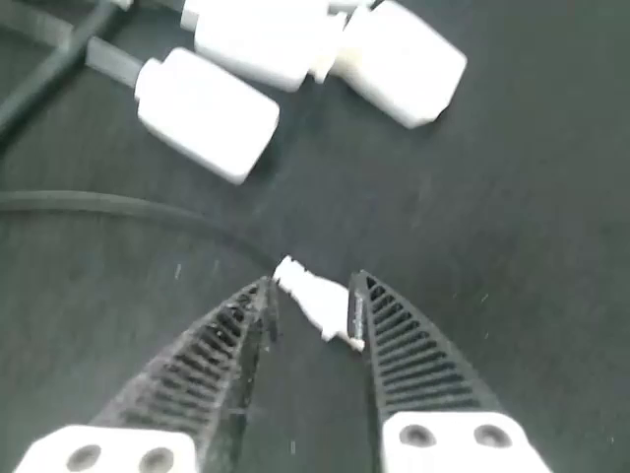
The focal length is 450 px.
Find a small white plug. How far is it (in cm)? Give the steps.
Location: (316, 301)
Edges: (307, 317), (343, 287)
Span in the image = √((343 − 307)² + (317 − 287)²) = 47 px
Physical span ≈ 2.1 cm
Distance = focal length × physical span / span in the image = 450 × 2.1 / 47 = 20.1 cm
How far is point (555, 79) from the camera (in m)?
0.235
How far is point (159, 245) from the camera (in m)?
0.183
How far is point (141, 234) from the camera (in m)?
0.182
